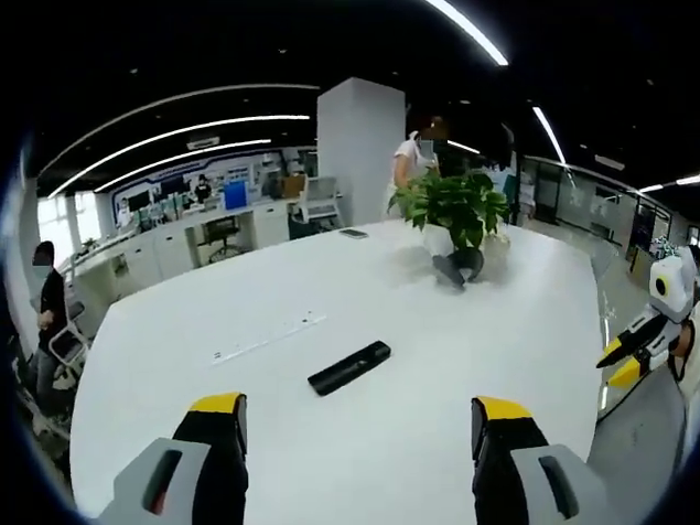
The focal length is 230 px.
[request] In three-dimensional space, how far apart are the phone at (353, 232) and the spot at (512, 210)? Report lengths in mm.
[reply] 1341 mm
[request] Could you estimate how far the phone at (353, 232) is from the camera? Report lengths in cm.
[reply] 110.3 cm
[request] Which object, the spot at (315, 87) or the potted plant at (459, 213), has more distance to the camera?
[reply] the spot at (315, 87)
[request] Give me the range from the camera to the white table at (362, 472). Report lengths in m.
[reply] 0.191 m
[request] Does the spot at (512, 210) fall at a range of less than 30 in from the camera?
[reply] no
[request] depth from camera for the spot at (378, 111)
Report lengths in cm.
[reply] 250.8 cm
